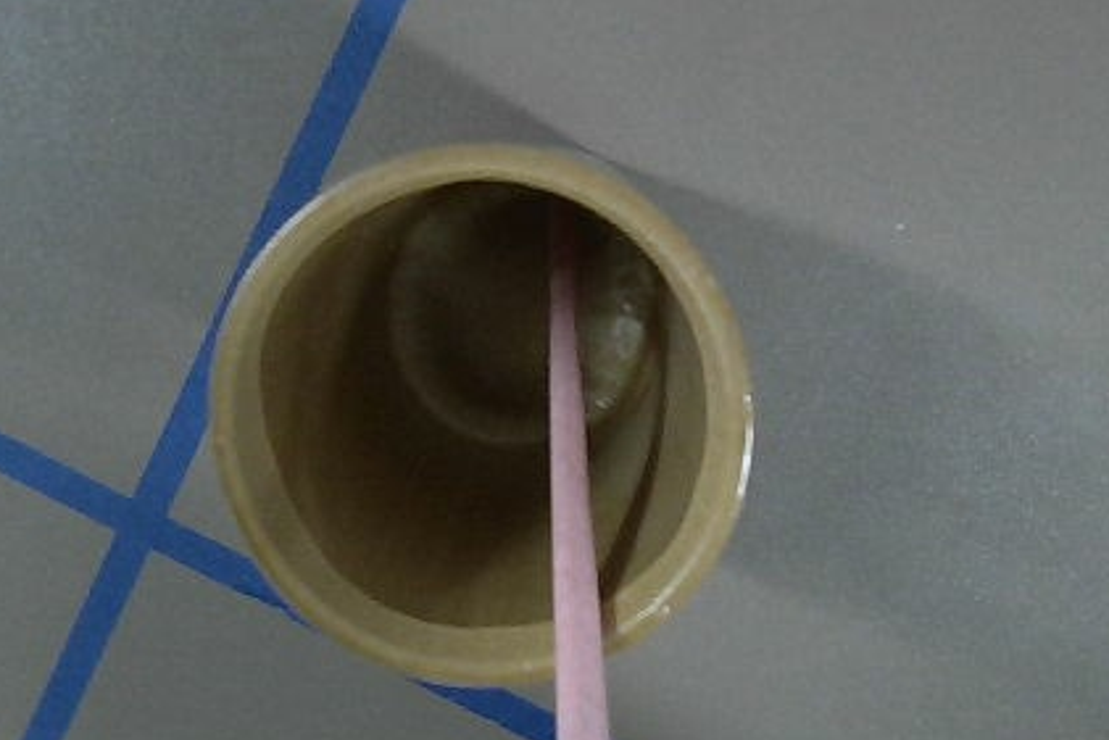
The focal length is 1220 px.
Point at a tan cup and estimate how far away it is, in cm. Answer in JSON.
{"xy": [404, 335], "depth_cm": 28.1}
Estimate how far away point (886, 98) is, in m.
0.29
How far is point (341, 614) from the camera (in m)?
0.19
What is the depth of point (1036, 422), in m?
0.30
